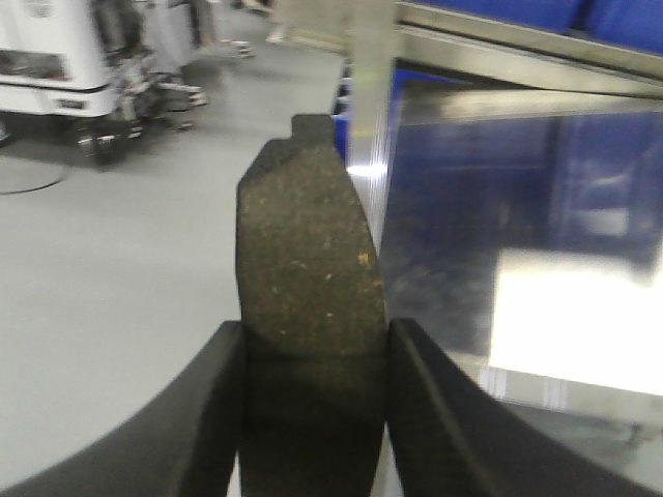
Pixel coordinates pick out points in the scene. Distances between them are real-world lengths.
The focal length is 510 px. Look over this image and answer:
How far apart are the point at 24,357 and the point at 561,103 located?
1330 mm

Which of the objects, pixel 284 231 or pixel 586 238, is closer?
pixel 284 231

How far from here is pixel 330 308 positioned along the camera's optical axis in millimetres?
112

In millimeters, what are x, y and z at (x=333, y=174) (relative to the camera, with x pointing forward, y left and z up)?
(125, -3, 13)

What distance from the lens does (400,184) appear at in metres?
0.560

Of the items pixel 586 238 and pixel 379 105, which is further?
pixel 379 105

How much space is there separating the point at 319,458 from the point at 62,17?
5.980 feet

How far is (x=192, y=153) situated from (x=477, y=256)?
1.730 meters

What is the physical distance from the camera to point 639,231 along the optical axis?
492mm

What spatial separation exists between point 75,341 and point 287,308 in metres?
1.411

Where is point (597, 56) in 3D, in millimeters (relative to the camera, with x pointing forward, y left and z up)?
(769, -415, 253)

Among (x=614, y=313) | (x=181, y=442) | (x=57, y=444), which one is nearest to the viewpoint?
(x=181, y=442)

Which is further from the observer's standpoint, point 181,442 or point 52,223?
point 52,223

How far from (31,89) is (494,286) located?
1.853 meters

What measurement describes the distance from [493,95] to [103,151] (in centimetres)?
162.4

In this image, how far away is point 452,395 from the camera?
0.084 meters

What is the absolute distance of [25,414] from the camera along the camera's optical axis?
1184 millimetres

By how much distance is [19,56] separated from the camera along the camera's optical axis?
1.712 meters

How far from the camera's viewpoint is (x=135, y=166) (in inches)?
77.20

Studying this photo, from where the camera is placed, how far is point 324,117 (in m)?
0.146

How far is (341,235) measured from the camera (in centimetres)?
11.6

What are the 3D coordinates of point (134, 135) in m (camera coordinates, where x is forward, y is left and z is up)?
(2.043, 0.735, 0.361)

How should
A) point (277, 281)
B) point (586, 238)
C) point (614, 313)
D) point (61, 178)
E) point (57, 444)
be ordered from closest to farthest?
point (277, 281) < point (614, 313) < point (586, 238) < point (57, 444) < point (61, 178)
